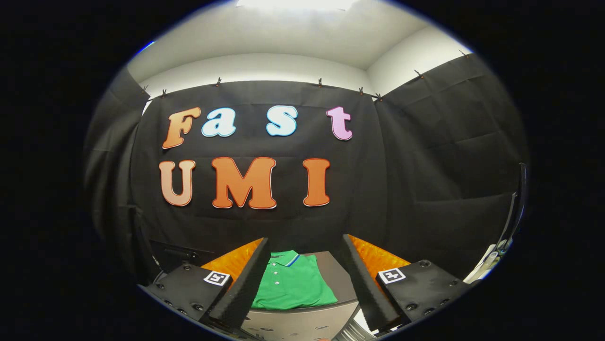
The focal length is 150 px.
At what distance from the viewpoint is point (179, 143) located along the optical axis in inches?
29.60

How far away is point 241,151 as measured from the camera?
0.849 metres

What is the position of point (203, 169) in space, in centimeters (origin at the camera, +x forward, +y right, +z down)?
(77.3, -63.0, -2.5)

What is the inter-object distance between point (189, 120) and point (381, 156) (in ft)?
4.886

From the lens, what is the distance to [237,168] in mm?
826

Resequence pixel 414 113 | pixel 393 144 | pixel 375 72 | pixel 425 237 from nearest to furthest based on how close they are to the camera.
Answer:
pixel 425 237, pixel 414 113, pixel 393 144, pixel 375 72

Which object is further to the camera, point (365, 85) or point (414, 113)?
point (365, 85)

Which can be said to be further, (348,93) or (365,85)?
(365,85)

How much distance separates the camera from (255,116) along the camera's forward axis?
916 mm

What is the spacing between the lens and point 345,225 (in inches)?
36.01

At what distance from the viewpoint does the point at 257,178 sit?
0.841 metres

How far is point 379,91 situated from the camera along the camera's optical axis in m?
1.493

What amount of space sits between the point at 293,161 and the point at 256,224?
479 mm

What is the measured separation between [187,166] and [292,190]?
2.338 ft

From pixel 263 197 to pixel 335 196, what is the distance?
437mm

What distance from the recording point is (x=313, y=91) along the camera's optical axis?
106.2cm

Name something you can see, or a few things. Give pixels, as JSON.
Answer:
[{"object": "pale panel", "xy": [298, 324]}, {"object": "matching marker", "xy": [392, 275]}]

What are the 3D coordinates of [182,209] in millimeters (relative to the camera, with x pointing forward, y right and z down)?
(694, -795, 261)
